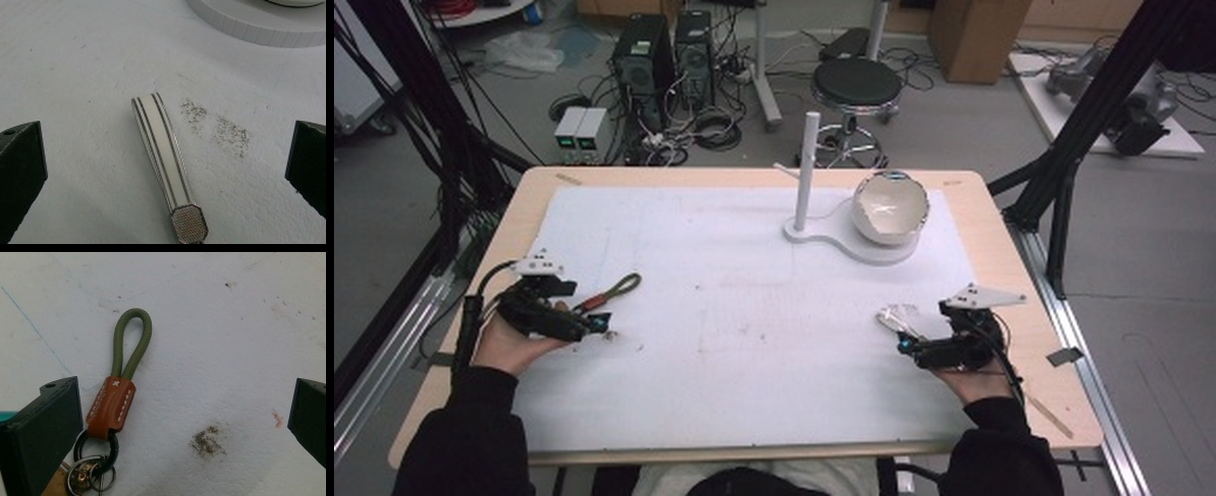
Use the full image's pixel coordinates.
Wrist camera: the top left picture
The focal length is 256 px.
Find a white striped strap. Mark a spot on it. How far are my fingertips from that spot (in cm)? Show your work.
Where the fingertips would meet: at (158, 135), depth: about 11.2 cm
White striped strap: at (160, 143), depth: about 14.1 cm
Forward = object depth - fingertip depth = 14.1 - 11.2 = 2.9 cm
Right of the fingertips: about 0.3 cm
Down from the fingertips: about 0.6 cm
Straight-line distance = sqrt(forward^2 + right^2 + down^2) = sqrt(2.9^2 + 0.3^2 + 0.6^2) = 3.0 cm
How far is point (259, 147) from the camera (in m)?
0.155
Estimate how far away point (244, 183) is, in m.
0.144
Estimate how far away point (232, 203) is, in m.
0.137
